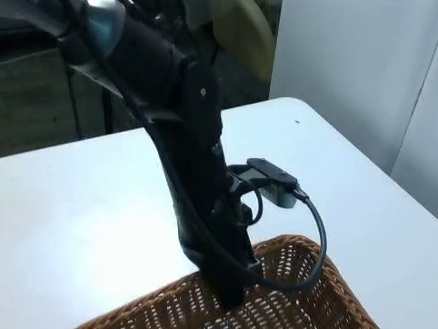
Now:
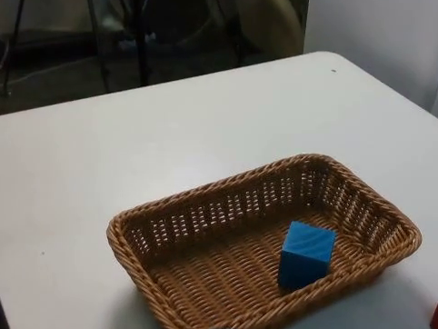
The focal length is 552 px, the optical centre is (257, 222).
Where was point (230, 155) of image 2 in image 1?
hidden
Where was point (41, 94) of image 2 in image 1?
[4, 88]
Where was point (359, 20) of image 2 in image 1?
[327, 65]
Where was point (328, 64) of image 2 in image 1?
[292, 114]
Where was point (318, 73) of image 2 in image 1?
[282, 122]
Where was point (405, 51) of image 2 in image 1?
[371, 105]
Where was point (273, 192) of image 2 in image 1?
hidden
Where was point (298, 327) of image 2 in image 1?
out of view
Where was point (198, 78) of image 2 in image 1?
hidden
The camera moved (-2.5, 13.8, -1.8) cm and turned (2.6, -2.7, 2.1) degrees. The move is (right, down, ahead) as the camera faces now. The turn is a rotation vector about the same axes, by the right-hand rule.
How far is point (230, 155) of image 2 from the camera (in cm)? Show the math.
In image 1: hidden, so can't triangulate
Depth ≈ 79.7 cm
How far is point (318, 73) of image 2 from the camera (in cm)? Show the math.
In image 1: (282, 122)
Lens distortion: small
With the camera's turn undone = (282, 122) rotated by (-2.6, 2.7, -2.1) degrees = (305, 146)
Parallax in y = 146 - 73 = 73 px
Pixels from centre = 146 - 222 = -76 px
Depth = (focal length * move down - pixels from centre * move ahead) / parallax = (552 * 13.8 - (-76) * (-1.8)) / 73 = (7617.6 - 136.8) / 73 = 7480.8 / 73 = 102.5 cm
